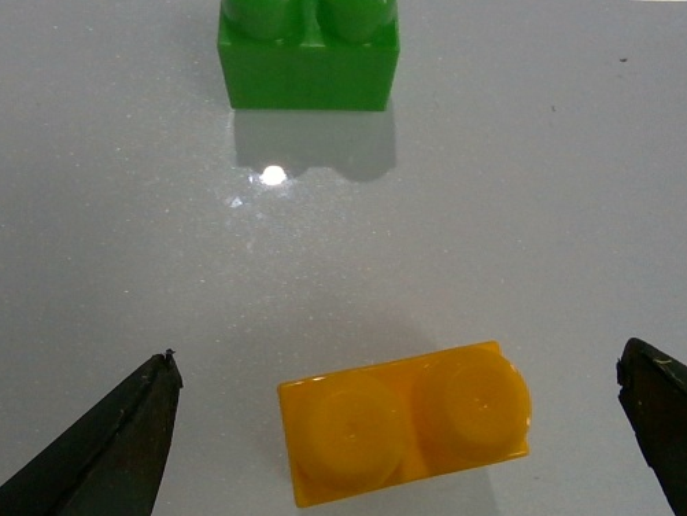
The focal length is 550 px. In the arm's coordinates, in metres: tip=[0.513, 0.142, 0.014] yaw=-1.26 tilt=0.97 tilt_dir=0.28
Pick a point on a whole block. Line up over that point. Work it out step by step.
Whole block: pixel (406, 421)
Spot straight below the gripper: (360, 378)
Gap right in the image ≈ 0.012 m
Gap up in the image ≈ -0.009 m
Image right, in the arm's axes = (cos(yaw), sin(yaw)) = (cos(-1.26), sin(-1.26)) = (0.306, -0.952)
Image up, in the arm's axes = (-sin(yaw), cos(yaw)) = (0.952, 0.306)
Move = gap right × image right + gap up × image up = 0.012 × (0.306, -0.952) + (-0.009) × (0.952, 0.306) = (-0.005, -0.014) m
Goal = tip + move = (0.513, 0.142) + (-0.005, -0.014) = (0.508, 0.128) m
Length of the move = √((-0.005)² + (-0.014)²) = 0.015 m
Already lined up (within 0.02 m)? 0.015 < 0.02, so yes
